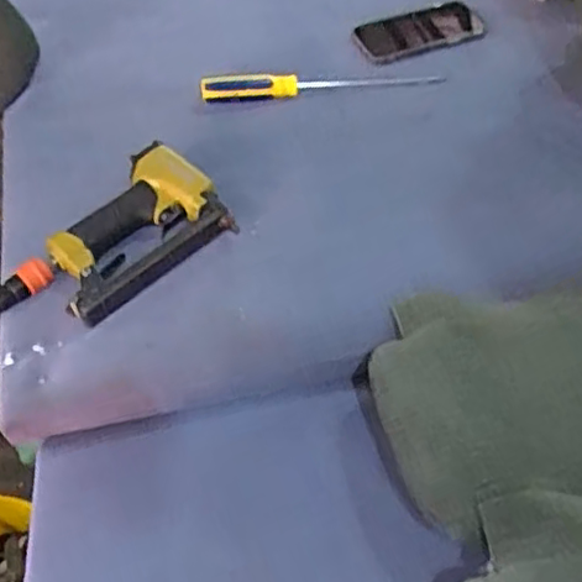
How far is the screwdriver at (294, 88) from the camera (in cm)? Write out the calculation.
Edge pixels: (199, 89), (444, 80)
True size across the view ≈ 28.1 cm
Apparent size = √((444 − 199)² + (89 − 80)²) = 245 px
Focal length ≈ 740 px
Depth = focal length × true size ÷ apparent size = 740 × 28.1 ÷ 245 = 84.9 cm
